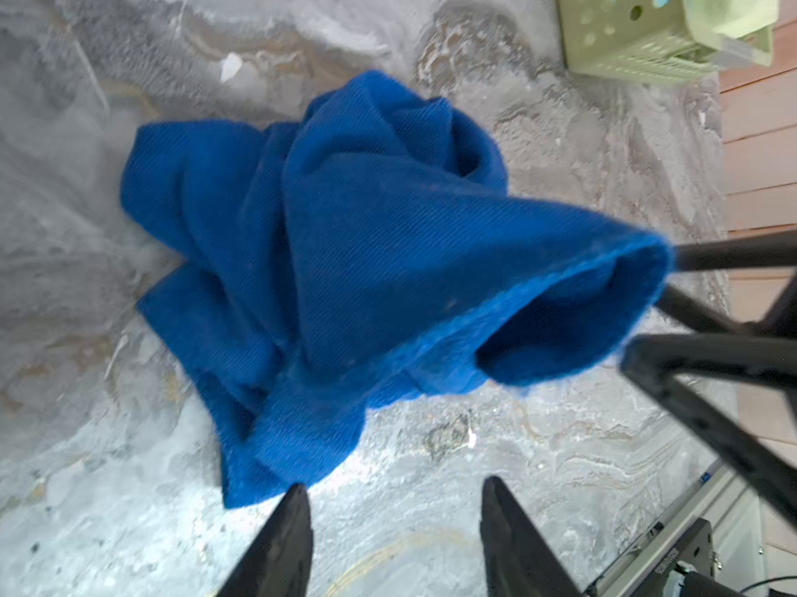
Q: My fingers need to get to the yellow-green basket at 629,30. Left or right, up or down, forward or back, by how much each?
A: 0.162 m right, 0.104 m up, 0.245 m forward
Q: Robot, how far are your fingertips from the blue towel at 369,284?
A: About 0.052 m
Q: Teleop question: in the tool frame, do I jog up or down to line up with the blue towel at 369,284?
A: Up
